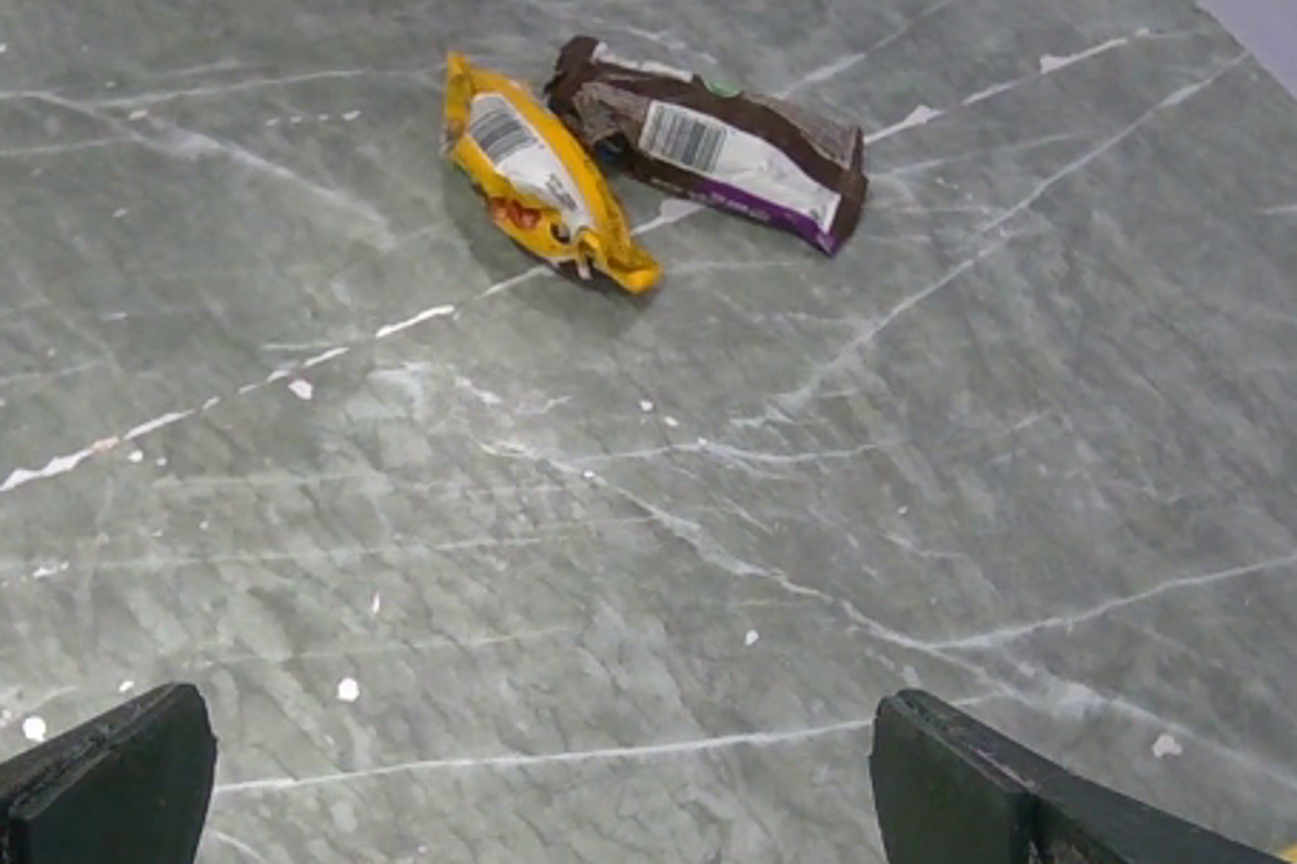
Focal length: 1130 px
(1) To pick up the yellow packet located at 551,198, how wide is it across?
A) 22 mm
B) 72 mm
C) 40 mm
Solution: C)
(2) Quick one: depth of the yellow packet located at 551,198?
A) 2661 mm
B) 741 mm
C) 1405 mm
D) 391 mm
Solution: D)
